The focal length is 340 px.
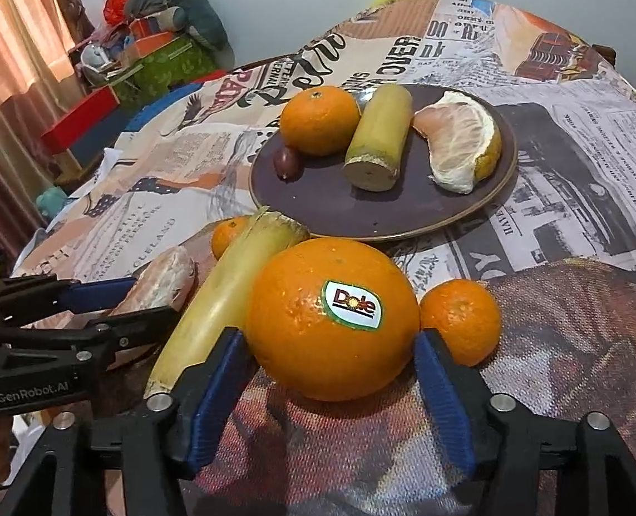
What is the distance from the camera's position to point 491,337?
119mm

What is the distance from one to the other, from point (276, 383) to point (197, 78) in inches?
67.84

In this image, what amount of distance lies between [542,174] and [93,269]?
340 mm

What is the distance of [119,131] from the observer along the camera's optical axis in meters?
0.992

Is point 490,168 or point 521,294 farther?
point 490,168

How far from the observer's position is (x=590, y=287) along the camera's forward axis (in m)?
0.132

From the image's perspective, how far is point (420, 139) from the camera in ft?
0.802

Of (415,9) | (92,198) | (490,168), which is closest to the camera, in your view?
(490,168)

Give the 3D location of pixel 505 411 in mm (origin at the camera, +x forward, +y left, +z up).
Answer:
(67, -44, -37)

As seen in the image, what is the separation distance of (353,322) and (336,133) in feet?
0.570

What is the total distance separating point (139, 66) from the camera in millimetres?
1233

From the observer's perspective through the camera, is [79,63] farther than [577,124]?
Yes

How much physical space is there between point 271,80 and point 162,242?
338 millimetres

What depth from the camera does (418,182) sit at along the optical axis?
216mm

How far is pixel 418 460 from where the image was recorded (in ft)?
0.353

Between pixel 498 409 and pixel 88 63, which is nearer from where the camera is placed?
pixel 498 409

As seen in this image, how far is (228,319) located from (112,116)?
116.9 cm

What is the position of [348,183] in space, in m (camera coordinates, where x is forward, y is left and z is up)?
(0.236, -0.021, 0.052)

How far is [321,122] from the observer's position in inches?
9.27

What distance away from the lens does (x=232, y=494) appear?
0.110 meters

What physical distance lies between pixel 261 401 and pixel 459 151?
179 millimetres

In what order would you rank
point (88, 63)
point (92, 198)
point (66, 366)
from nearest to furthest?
point (66, 366) → point (92, 198) → point (88, 63)

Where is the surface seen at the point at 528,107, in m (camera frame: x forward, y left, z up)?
(0.239, -0.183, 0.131)
